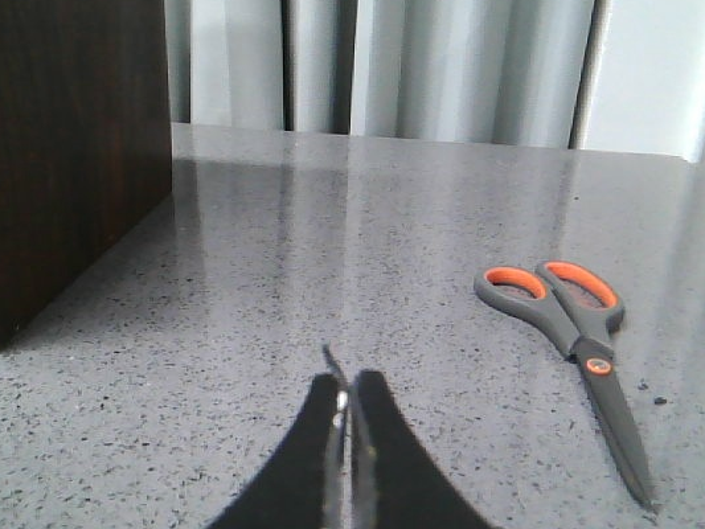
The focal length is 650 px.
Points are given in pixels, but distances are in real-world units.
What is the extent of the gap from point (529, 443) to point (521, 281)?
0.470 ft

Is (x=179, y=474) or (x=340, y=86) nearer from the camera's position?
(x=179, y=474)

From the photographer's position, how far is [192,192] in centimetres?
52.3

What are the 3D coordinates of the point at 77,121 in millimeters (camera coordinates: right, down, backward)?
(-148, -77, -348)

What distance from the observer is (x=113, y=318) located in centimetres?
33.3

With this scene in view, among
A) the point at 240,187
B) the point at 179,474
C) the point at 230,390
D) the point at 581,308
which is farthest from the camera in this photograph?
the point at 240,187

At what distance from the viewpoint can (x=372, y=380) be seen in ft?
0.352

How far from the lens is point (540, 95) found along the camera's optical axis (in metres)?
0.730

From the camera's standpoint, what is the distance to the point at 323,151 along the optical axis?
0.667 metres

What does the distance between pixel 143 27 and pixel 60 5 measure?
115 mm

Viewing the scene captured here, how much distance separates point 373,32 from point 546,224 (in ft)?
1.039

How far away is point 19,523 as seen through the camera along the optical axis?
0.699 ft

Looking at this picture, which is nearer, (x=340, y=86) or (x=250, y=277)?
(x=250, y=277)

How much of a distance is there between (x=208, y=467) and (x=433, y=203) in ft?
1.121

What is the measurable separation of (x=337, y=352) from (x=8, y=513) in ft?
0.495

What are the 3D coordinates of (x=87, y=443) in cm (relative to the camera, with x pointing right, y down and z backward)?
(-10.0, 6.7, -24.9)

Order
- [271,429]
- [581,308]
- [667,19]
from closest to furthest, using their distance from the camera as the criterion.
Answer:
[271,429] → [581,308] → [667,19]

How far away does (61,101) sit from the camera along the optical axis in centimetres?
33.0

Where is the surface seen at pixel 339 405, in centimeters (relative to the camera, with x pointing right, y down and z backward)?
(-0.2, 2.1, -10.0)

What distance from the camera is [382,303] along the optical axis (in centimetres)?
36.6

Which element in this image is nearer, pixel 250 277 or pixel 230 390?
pixel 230 390

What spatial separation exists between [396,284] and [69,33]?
0.223 m

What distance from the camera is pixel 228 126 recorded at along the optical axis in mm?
749
